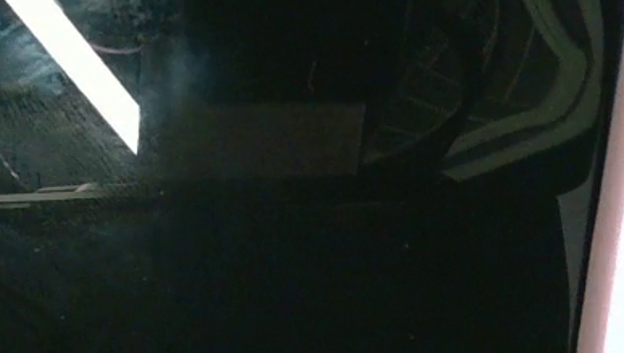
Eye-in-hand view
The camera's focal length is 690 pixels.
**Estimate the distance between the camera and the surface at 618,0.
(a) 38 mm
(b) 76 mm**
b

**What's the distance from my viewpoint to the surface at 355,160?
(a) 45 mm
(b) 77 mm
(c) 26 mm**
b

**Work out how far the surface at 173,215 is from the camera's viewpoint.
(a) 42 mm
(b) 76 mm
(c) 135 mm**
b

